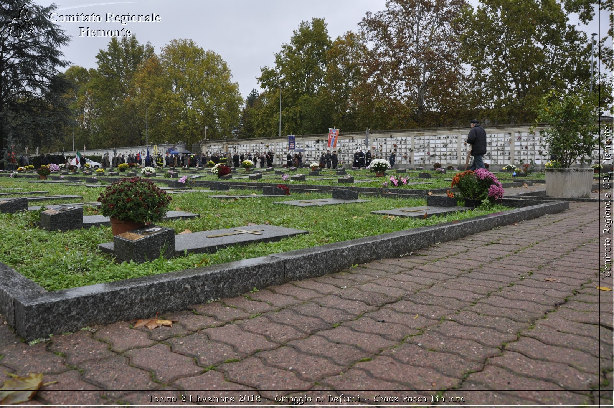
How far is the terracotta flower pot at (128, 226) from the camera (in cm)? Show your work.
Endpoints: (112, 229), (144, 223)
True size ~ 36.2 cm
Size in pixels = sqrt((144 - 112)**2 + (229 - 223)**2) = 33 px
Focal length ~ 430 px
Depth = focal length * true size / size in pixels = 430 * 36.2 / 33 = 471.7 cm
